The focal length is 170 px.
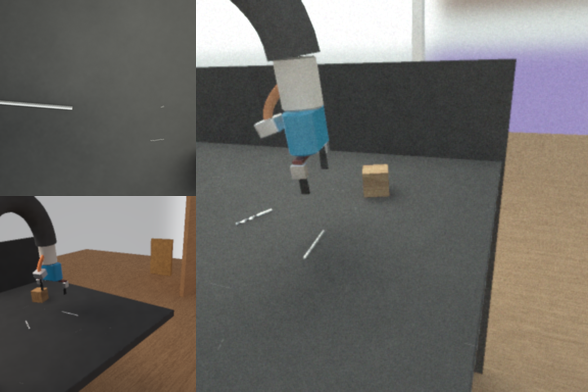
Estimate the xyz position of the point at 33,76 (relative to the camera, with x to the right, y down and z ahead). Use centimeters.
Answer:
(-6.3, -2.1, 16.9)

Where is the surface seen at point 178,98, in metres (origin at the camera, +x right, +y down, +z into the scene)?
(0.083, 0.000, 0.179)

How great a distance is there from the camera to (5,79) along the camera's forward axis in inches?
6.65

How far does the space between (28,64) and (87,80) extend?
5.8 centimetres

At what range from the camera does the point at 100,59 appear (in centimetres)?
16.5

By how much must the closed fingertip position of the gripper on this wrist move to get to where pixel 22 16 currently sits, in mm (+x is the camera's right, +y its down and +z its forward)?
(-65, -100, 58)

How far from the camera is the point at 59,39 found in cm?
15.9

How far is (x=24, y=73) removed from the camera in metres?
0.167

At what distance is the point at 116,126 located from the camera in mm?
188

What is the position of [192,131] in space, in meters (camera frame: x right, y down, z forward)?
(0.104, 0.037, 0.191)

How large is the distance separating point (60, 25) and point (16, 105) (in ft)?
0.297

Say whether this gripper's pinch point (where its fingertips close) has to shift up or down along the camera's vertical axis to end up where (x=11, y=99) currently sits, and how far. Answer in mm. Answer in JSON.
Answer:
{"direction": "up", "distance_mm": 27}

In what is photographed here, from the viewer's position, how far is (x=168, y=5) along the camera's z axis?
0.152 metres

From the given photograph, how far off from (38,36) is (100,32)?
5.7cm

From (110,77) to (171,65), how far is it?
60 millimetres

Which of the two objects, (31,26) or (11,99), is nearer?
(31,26)

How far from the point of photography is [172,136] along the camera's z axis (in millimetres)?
193

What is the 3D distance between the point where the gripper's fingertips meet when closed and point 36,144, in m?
0.121

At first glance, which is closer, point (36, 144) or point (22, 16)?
point (22, 16)

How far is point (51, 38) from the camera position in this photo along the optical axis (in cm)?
15.8

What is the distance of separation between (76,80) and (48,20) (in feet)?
0.192

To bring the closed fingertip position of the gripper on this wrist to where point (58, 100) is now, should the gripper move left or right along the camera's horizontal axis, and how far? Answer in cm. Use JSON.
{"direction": "left", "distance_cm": 3.9}

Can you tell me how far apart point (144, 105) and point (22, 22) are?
14.0 cm

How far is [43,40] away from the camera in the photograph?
159mm
